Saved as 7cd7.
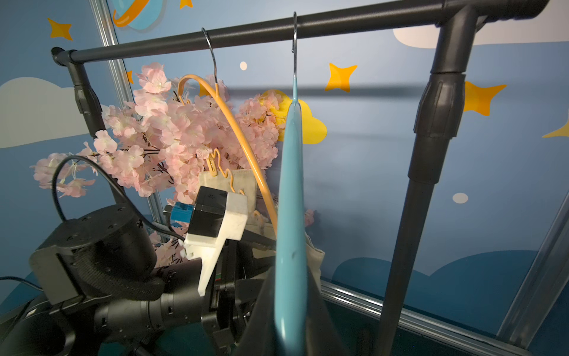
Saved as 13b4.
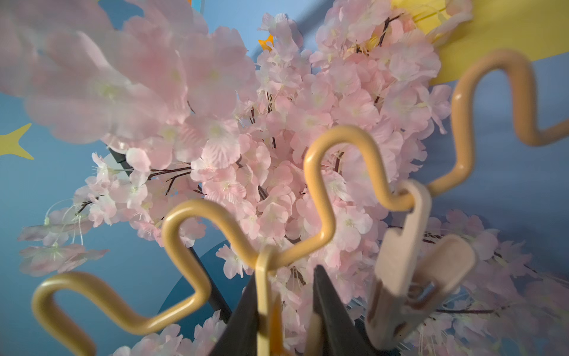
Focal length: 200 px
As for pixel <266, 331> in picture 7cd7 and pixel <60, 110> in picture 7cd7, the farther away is pixel <60, 110> in picture 7cd7.
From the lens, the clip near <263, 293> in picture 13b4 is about 8.0 centimeters away.
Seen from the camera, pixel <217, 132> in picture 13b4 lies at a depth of 12.8 centimeters.
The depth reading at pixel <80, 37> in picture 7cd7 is 64.4 centimeters.
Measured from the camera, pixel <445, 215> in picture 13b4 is 25.6 centimeters away.
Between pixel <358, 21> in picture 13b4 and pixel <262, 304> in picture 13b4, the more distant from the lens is pixel <358, 21> in picture 13b4.
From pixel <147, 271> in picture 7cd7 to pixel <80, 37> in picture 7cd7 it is 84.9 centimeters.
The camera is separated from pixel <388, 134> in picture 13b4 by 15.2 centimeters.
